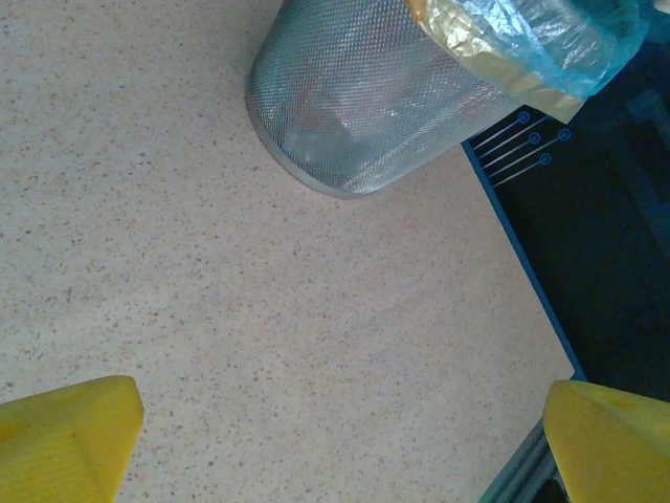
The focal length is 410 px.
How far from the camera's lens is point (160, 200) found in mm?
353

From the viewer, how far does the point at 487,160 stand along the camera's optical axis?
69.3 centimetres

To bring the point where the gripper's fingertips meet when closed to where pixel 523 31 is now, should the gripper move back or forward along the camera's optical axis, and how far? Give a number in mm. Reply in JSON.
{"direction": "forward", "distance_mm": 158}

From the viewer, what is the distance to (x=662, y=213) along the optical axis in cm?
53.5

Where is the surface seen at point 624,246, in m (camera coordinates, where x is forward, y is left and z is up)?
(0.576, -0.413, 0.006)

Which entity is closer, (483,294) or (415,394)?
(415,394)

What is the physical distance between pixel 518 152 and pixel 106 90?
0.579 meters

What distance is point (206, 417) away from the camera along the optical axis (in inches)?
12.38

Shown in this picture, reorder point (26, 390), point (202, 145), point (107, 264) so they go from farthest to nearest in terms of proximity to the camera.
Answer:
point (202, 145), point (107, 264), point (26, 390)

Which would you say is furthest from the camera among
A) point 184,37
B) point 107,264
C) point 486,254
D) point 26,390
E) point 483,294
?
point 486,254

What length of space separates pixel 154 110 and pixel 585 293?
0.645 metres

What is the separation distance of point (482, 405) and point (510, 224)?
0.321 metres

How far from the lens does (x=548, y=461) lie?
0.525m

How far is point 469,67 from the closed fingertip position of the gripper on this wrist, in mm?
264

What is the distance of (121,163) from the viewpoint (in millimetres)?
344

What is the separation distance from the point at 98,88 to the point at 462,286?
18.29 inches

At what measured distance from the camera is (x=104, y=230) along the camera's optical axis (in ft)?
1.046

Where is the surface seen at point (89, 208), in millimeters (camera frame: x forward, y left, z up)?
(318, 193, 34)

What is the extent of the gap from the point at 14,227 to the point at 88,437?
11.08 inches

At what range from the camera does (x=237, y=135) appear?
42.2 centimetres

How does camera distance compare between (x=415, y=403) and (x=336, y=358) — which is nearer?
(x=336, y=358)

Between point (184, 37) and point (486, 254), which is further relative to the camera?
point (486, 254)

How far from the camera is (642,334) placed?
586 millimetres

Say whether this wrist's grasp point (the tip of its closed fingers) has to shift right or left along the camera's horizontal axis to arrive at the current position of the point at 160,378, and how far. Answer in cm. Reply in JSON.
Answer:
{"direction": "left", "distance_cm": 13.3}

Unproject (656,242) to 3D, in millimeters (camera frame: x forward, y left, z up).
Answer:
(547, -437, 11)

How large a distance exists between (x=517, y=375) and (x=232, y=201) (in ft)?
1.430

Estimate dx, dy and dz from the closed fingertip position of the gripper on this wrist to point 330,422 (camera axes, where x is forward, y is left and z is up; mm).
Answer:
(278, 6, -123)
